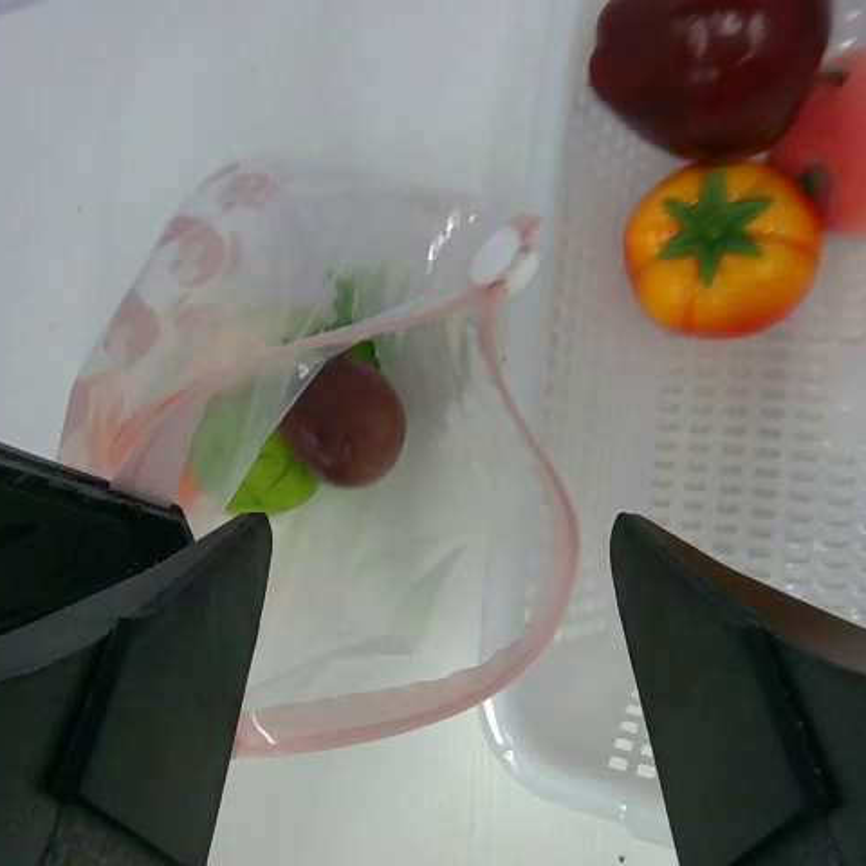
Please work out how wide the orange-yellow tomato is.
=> 7.7 cm
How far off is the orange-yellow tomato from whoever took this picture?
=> 28.6 cm
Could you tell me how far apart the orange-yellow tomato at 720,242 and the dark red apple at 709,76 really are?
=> 6.3 cm
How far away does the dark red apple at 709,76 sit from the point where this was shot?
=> 25.3 cm
